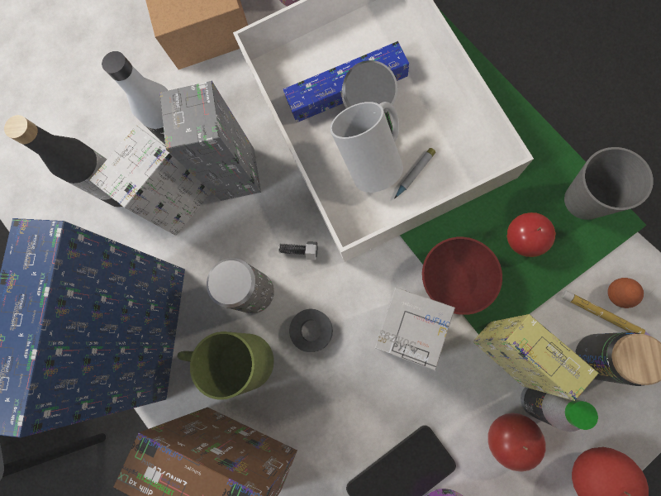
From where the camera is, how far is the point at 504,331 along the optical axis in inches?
20.98

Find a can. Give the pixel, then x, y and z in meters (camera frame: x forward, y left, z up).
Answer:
[369,84], at (0.691, -0.060, 0.248)

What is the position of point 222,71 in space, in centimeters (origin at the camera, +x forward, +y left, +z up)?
(80.2, 19.0, 31.1)

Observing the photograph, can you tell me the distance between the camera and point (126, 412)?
1.54 metres

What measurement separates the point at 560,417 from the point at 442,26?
573mm

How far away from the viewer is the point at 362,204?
72.1 cm

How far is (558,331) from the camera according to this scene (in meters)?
0.66

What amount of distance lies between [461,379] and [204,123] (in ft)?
1.63

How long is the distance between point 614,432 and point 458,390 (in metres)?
0.21

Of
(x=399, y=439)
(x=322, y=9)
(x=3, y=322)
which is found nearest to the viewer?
(x=3, y=322)

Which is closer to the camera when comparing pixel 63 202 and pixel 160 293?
pixel 160 293

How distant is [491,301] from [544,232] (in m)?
0.12

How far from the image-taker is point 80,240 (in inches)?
18.64

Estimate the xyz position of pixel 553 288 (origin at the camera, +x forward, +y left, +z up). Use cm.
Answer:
(66.9, -32.8, -5.9)

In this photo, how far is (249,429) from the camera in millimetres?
659

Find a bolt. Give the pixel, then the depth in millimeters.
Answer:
(301, 250), 703 millimeters

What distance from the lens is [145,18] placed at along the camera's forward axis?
841 millimetres

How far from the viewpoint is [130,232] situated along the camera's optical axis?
0.76 m

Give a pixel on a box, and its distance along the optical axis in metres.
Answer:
(535, 356), 0.486 metres

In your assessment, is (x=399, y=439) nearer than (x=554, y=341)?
No
